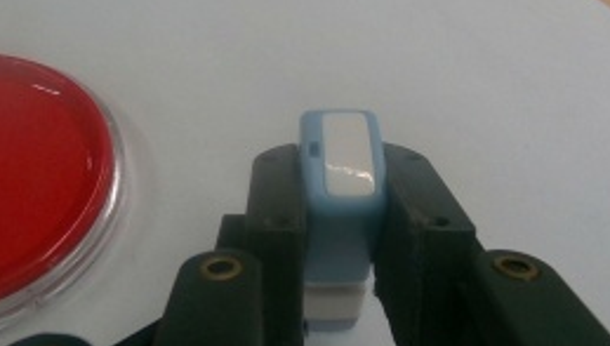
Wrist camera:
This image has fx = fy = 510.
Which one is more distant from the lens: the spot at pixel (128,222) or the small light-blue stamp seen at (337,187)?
the spot at pixel (128,222)
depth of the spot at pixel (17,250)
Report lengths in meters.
0.115 m
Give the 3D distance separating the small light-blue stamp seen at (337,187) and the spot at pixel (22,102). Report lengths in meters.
0.101 m
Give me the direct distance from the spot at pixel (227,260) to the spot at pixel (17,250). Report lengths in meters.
0.070 m
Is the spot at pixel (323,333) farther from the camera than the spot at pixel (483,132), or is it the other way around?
the spot at pixel (483,132)
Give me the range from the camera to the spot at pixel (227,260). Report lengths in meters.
0.072 m
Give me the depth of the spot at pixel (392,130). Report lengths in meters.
0.176 m
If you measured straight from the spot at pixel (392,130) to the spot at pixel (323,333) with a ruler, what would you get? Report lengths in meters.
0.076 m
